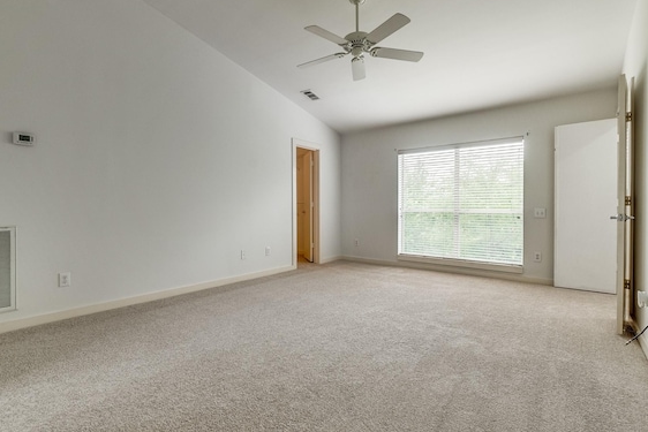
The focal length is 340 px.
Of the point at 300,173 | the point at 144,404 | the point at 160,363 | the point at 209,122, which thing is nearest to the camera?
the point at 144,404

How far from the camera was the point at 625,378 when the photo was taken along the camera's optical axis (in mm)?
2056

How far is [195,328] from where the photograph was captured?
2.80m

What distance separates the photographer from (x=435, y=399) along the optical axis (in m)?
1.78

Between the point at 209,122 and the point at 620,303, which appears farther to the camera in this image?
the point at 209,122

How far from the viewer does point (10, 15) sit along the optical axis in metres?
2.70

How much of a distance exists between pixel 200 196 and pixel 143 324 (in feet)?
5.70

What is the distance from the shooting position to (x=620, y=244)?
2.63 metres

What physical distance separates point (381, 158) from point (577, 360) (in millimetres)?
4340

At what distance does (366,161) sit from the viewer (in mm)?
6307

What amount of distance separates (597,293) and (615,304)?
1.82ft

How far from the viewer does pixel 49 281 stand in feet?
9.61

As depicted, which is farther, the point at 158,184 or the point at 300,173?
the point at 300,173

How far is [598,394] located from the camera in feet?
6.12

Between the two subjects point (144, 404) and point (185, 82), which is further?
point (185, 82)

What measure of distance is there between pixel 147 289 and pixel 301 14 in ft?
10.9

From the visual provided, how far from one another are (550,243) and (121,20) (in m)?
5.71

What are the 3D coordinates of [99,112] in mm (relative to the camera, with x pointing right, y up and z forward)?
(-2232, 1030, 3265)

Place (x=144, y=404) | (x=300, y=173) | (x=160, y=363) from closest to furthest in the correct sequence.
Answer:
1. (x=144, y=404)
2. (x=160, y=363)
3. (x=300, y=173)

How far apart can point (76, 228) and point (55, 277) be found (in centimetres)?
47

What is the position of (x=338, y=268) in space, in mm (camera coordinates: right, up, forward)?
(231, -893, 5683)

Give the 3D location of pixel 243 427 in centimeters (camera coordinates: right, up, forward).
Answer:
(-37, -96, 150)

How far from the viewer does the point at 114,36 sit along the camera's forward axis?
3.37 metres
